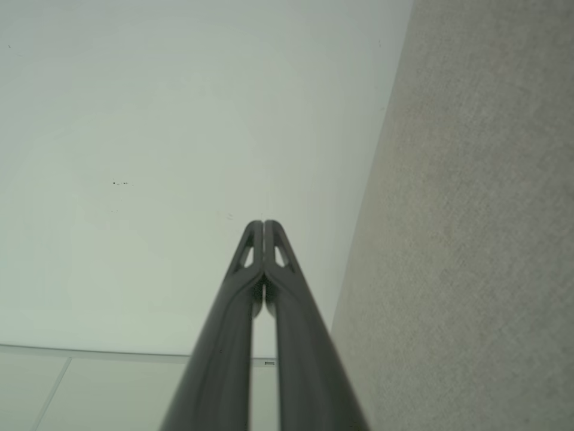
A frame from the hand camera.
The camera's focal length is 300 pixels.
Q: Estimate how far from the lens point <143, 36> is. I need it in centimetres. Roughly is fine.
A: About 47 centimetres
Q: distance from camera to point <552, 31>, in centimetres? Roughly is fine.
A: About 15 centimetres
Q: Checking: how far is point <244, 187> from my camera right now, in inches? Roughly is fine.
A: About 26 inches
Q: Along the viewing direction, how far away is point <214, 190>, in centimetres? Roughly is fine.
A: About 65 centimetres
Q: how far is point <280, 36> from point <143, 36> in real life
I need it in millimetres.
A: About 233 millimetres
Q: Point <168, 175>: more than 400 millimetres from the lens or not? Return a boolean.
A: True
